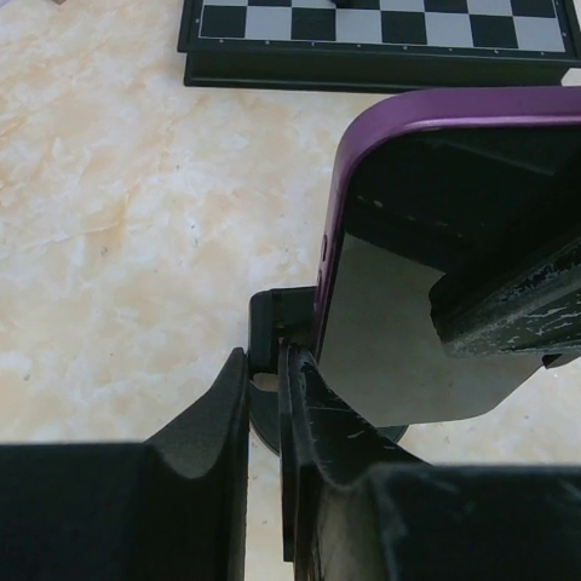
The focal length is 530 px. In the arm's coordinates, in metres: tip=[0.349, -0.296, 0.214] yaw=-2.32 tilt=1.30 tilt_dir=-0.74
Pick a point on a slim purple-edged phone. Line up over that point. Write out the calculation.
Slim purple-edged phone: pixel (454, 156)
Where the gripper would land: (272, 358)
Offset right in the image ≈ 0.029 m
Offset up in the image ≈ 0.007 m
Image right, in the arm's axes = (cos(yaw), sin(yaw)) = (cos(-2.32), sin(-2.32)) = (-0.681, -0.732)
Image up, in the arm's axes = (-sin(yaw), cos(yaw)) = (0.732, -0.681)
Move = offset right × image right + offset up × image up = 0.029 × (-0.681, -0.732) + 0.007 × (0.732, -0.681) = (-0.015, -0.026) m
New position = tip + move = (0.349, -0.296) + (-0.015, -0.026) = (0.334, -0.322) m
Distance to move = √((-0.015)² + (-0.026)²) = 0.030 m
Lined up before moving (within 0.02 m)? 0.030 ≥ 0.02, so no
